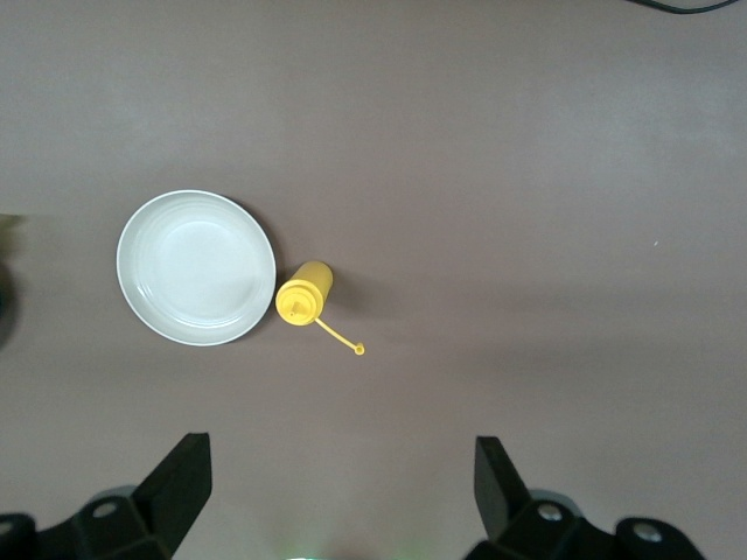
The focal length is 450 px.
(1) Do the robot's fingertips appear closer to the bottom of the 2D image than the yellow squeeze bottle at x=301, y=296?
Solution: Yes.
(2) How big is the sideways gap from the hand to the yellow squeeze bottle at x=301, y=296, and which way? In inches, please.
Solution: Should be 2.3 inches to the left.
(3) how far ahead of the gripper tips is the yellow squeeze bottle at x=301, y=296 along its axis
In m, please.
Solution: Roughly 0.278 metres ahead of the tips.
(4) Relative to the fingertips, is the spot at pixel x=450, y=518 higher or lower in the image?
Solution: In the image, the spot at pixel x=450, y=518 appears lower than the fingertips.
